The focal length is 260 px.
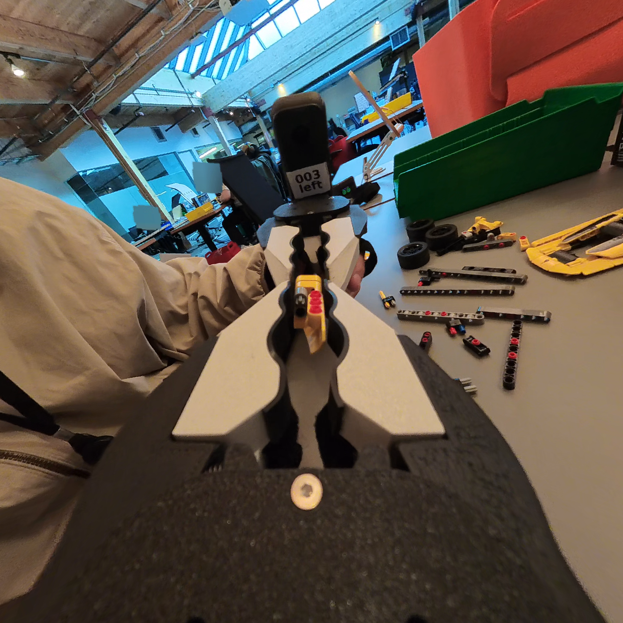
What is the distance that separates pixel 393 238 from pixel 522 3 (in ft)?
1.398

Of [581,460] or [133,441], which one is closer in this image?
[133,441]

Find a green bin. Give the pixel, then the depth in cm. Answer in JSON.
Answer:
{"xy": [505, 168], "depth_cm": 40.0}

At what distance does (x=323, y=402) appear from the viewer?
257mm

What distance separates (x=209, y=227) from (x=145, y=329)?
4449mm

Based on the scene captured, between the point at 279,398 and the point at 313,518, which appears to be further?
the point at 279,398

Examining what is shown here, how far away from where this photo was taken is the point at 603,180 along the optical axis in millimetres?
361

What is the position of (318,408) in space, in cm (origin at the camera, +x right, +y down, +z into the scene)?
(0.7, 9.4, 25.3)

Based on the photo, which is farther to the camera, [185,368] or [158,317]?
[158,317]

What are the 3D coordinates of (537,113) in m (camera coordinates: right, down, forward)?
(0.432, -0.377, 0.499)

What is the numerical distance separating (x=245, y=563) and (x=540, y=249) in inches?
15.25

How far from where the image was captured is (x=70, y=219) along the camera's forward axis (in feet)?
1.117

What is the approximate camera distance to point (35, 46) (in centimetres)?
317.9

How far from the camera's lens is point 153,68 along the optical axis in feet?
13.560

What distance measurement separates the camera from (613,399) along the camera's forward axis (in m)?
0.167

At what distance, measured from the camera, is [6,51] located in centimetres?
317.1

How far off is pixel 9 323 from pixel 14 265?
0.059 meters

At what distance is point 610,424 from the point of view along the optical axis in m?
0.157
